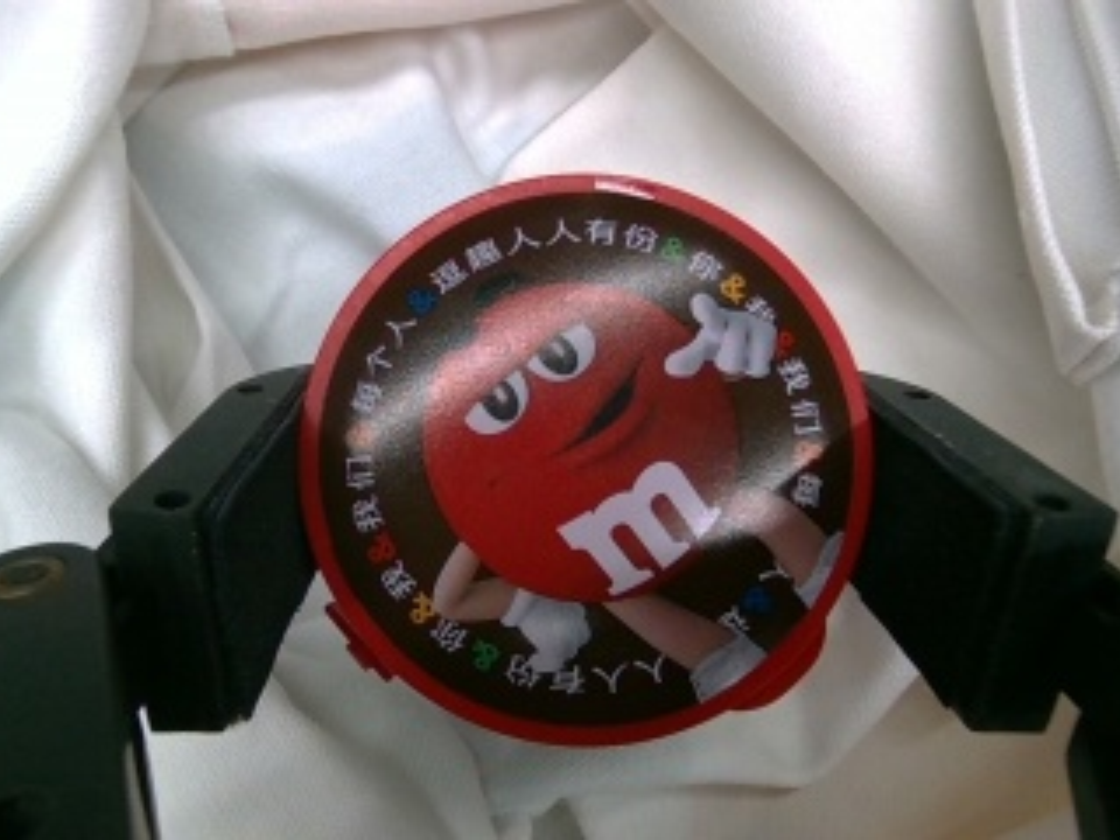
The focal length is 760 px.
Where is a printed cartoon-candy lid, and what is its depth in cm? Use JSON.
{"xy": [589, 432], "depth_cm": 7.4}
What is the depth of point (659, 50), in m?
0.174
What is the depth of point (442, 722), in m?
0.135
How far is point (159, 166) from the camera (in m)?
0.178
